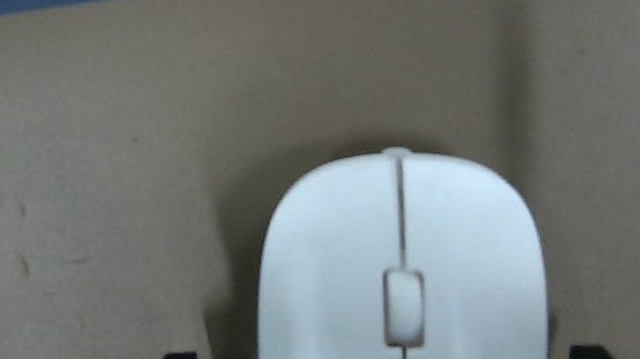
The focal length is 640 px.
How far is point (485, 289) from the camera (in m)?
0.122
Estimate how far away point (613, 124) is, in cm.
13.4
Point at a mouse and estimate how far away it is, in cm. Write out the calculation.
Position in the image: (402, 299)
Endpoints: (259, 306), (546, 306)
Size in pixels = 546 - 259 = 287 px
Real size: about 5.6 cm
Depth = focal length * real size / size in pixels = 640 * 5.6 / 287 = 12.5 cm
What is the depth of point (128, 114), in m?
0.134
